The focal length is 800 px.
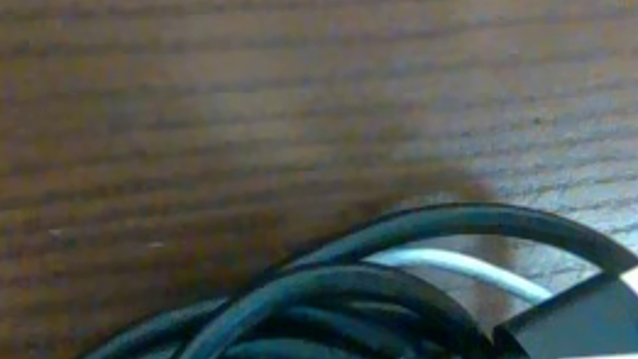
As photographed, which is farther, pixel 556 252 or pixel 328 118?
pixel 556 252

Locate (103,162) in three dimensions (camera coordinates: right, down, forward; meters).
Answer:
(-0.027, -0.002, 0.096)

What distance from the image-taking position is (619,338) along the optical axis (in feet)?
0.308

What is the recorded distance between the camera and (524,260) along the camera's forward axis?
137 mm

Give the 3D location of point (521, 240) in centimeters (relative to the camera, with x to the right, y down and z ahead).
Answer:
(3.1, 0.9, 13.5)

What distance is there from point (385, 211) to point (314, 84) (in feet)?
0.078

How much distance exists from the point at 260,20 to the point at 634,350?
0.056 m

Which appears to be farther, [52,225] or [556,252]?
[556,252]

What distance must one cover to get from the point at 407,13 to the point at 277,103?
0.074 feet

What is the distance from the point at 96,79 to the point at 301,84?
28 mm

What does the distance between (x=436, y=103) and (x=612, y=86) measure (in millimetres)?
34

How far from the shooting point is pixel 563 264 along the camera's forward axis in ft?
0.465

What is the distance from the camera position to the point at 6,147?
8.9cm

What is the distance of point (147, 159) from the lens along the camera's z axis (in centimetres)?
9.9

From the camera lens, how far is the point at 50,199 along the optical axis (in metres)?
0.094

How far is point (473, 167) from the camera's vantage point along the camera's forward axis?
5.01 inches

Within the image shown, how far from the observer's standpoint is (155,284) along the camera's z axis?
105 mm

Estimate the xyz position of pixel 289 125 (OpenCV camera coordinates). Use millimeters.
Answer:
(-4, -7, 108)

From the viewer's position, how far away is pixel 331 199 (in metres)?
0.115
